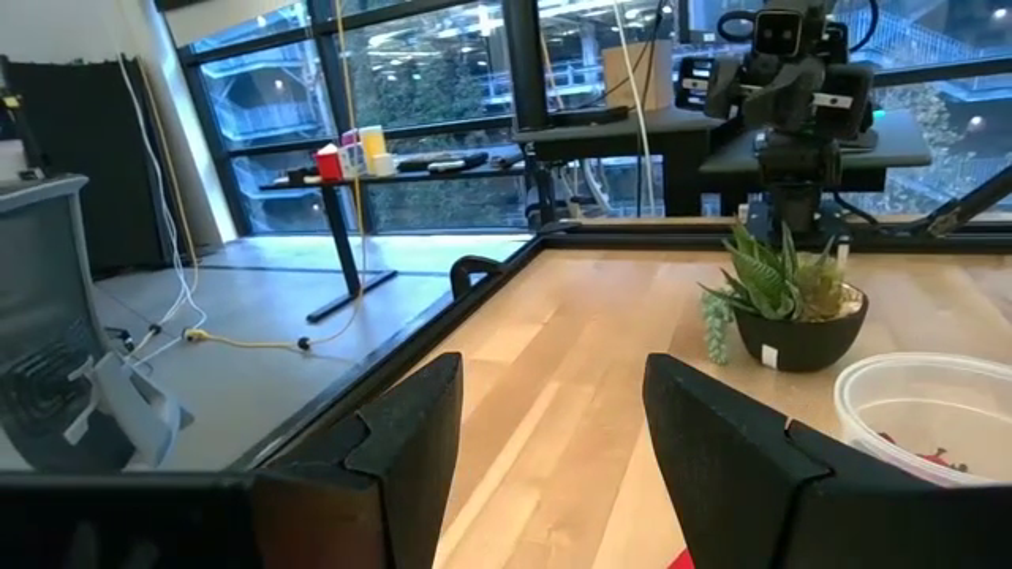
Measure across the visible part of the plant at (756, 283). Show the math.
Physical size ≈ 11.1 cm
Edge pixels: (702, 306), (827, 254)
Size in pixels = √((827 - 702)² + (306 - 254)²) = 135 px
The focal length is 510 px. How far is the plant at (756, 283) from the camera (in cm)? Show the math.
Depth = focal length × physical size / size in pixels = 510 × 11.1 / 135 = 41.9 cm
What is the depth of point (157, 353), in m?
2.602
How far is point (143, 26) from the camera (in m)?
3.106
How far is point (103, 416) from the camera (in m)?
1.028
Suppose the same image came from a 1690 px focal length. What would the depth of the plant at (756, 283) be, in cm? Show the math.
Depth = focal length × physical size / size in pixels = 1690 × 11.1 / 135 = 139.0 cm
